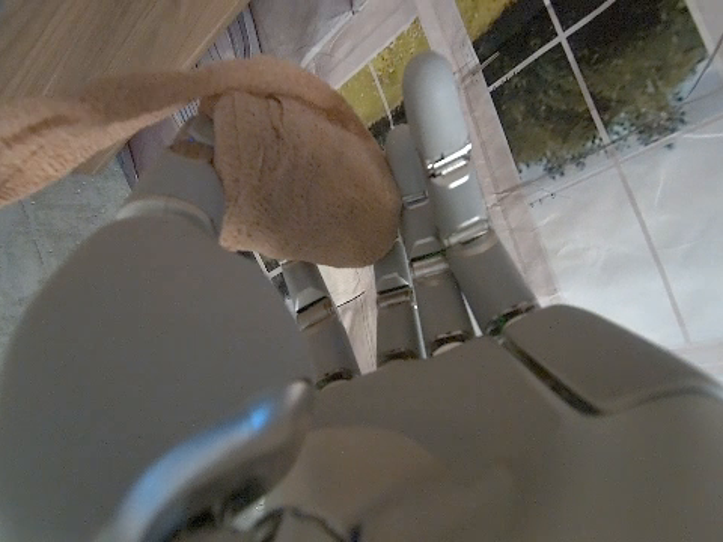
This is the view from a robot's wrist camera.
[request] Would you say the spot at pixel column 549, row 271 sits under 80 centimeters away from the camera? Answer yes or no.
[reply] Yes.
